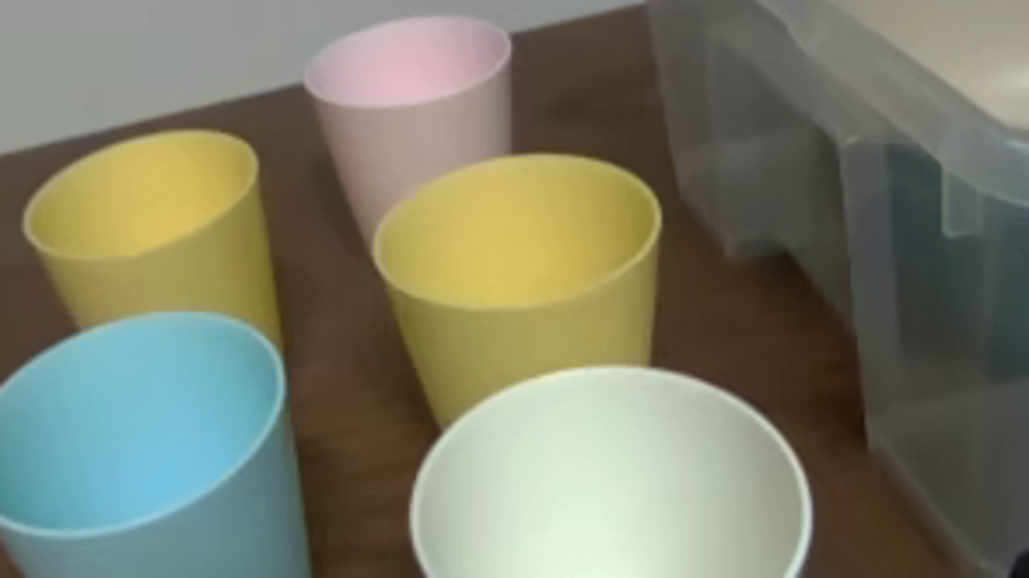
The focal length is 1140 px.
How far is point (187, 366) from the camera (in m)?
0.297
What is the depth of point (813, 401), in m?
0.353
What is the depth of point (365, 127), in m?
0.389
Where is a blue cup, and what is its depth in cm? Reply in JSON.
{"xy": [131, 471], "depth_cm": 30.4}
